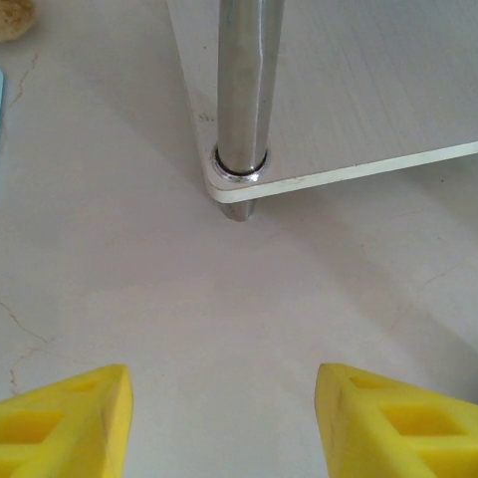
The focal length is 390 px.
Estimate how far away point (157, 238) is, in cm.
26.2
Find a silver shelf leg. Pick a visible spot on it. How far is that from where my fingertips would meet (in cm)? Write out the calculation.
Where the fingertips would meet: at (223, 384), depth ≈ 9.4 cm
Silver shelf leg: at (250, 24), depth ≈ 14.0 cm
Ahead = object depth − fingertip depth = 14.0 − 9.4 = 4.6 cm
Right of the fingertips ≈ 1.1 cm
Down from the fingertips ≈ -11.2 cm
Total distance = √(ahead² + right² + down²) = √(4.6² + 1.1² + (-11.2)²) = 12.2 cm
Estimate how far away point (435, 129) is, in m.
0.21
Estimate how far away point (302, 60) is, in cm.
22.7
